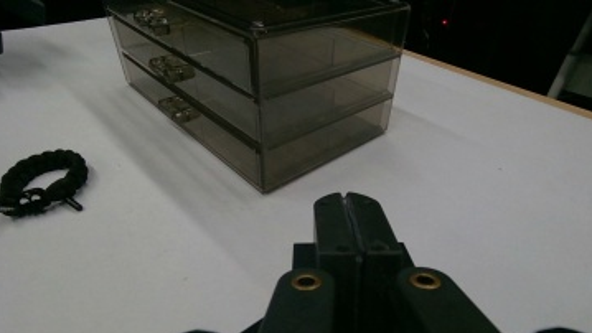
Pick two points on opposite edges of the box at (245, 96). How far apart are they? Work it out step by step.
Actual size ≈ 22.2 cm
Edge pixels: (145, 96), (391, 96)
Apparent size = 391 - 145 = 246 px
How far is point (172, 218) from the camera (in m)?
0.224
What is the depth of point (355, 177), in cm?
26.5
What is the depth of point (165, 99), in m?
0.294
